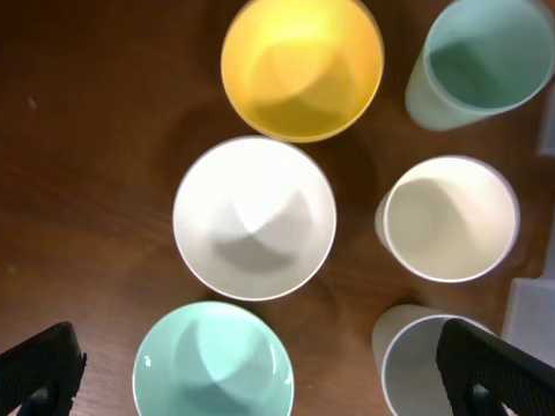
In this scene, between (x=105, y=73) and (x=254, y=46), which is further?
(x=105, y=73)

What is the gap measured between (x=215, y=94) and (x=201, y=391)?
25.7 centimetres

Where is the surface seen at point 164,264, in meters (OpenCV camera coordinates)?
(-0.099, 0.049, 0.325)

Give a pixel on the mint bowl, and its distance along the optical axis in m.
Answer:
(213,361), 0.316 m

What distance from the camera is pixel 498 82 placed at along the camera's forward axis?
271 mm

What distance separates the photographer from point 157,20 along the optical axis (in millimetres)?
337

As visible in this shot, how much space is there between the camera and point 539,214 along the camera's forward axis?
1.008 ft

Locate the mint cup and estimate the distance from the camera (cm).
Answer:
(485, 58), 27.8 cm

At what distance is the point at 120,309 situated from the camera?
12.81 inches

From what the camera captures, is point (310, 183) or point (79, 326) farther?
point (79, 326)

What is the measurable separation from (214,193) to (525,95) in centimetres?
22.3

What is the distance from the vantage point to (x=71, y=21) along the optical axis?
343 mm

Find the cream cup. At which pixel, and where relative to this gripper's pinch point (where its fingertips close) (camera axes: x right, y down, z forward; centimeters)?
(450, 217), offset (13.4, -2.7, 19.0)

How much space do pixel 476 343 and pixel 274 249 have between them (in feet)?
0.787

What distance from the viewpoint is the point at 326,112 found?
320 mm

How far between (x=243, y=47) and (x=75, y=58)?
6.57 inches

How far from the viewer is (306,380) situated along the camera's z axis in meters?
0.312

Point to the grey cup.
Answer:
(427,364)

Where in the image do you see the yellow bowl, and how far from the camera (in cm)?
(300, 65), 32.2 cm

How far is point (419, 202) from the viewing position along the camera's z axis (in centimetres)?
30.0

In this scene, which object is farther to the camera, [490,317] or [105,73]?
[105,73]

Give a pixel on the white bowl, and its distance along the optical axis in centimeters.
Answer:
(253, 217), 31.9 centimeters

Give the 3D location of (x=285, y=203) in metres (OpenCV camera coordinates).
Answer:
(0.006, -0.003, 0.315)
